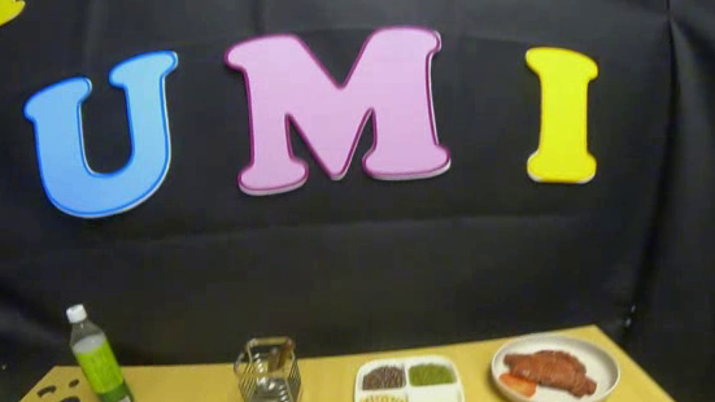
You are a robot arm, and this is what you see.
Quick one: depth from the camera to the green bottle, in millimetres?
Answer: 530 mm
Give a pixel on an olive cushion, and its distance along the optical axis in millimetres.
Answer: Can't see any olive cushion
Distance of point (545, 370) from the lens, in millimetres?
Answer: 542 mm
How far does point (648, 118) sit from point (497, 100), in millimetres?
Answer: 391 mm
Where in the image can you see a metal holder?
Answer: (269, 380)
